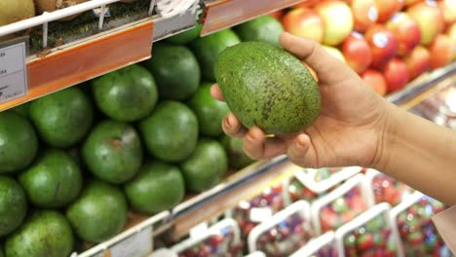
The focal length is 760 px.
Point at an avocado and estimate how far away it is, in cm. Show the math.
Location: (268, 88)
Endpoints: (220, 55), (315, 120)
Apparent size = sqrt((315 - 220)**2 + (120 - 55)**2) = 115 px
True size ~ 10.5 cm
Distance = focal length * true size / apparent size = 760 * 10.5 / 115 = 69.4 cm
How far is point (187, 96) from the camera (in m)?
0.90
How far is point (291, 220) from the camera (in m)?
0.99
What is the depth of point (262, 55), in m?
0.71
